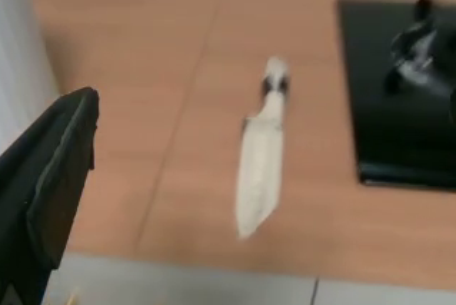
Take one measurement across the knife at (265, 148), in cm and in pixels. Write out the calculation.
Physical size ~ 4.0 cm
Edges: (242, 146), (282, 150)
Apparent size = sqrt((282 - 242)**2 + (150 - 146)**2) = 40 px
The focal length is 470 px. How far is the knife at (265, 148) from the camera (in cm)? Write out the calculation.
Depth = focal length * physical size / apparent size = 470 * 4.0 / 40 = 47.0 cm
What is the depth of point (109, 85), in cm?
55.9
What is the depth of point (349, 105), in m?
0.530
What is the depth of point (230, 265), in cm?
39.5
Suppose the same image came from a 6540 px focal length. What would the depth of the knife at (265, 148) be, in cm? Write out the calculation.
Depth = focal length * physical size / apparent size = 6540 * 4.0 / 40 = 654.0 cm
